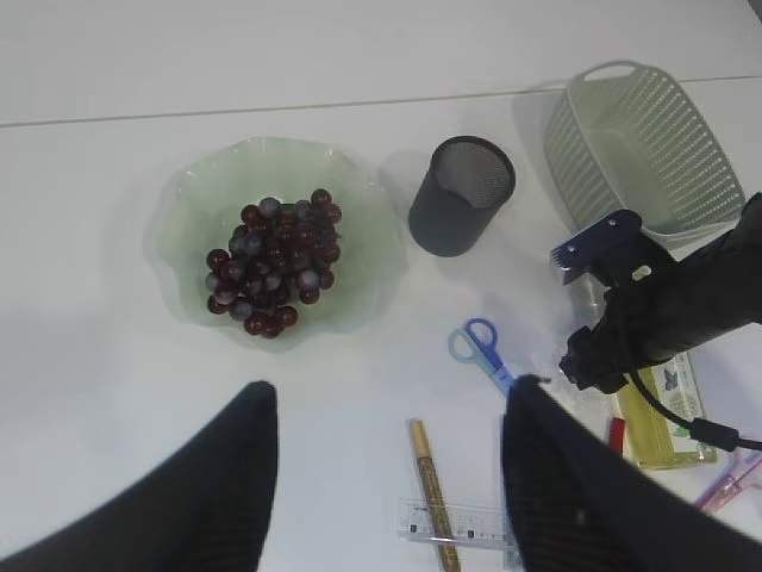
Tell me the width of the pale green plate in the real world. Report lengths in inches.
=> 8.8 in
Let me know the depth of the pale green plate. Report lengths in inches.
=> 23.2 in
